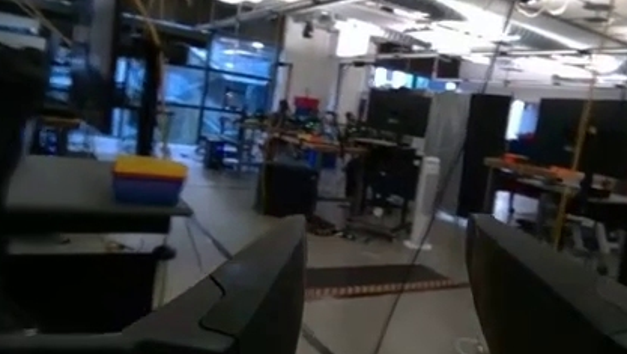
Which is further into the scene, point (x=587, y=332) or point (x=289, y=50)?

Point (x=289, y=50)

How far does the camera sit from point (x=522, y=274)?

0.08 metres

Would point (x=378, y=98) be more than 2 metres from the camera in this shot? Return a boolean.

True

